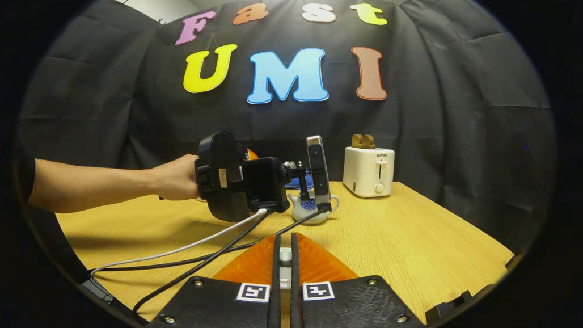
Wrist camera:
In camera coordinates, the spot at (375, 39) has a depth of 25.3 in.
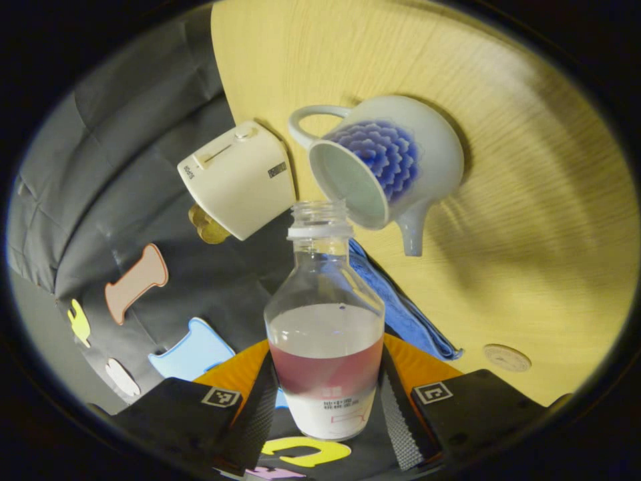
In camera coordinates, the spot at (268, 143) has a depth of 10.9 in.
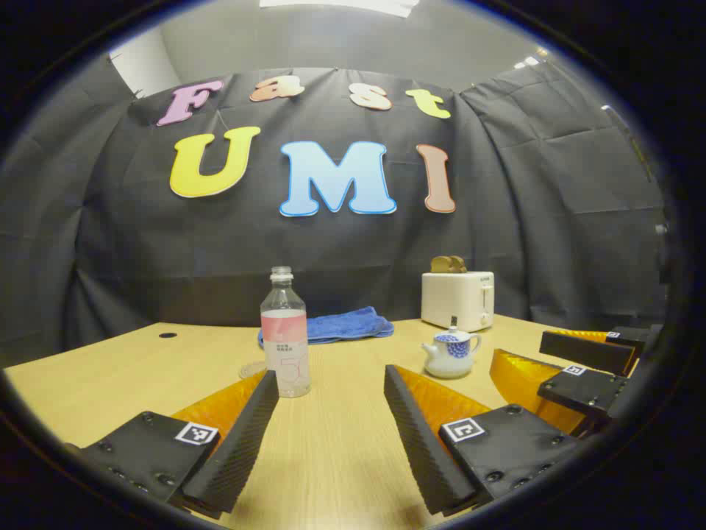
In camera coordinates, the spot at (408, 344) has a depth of 20.8 in.
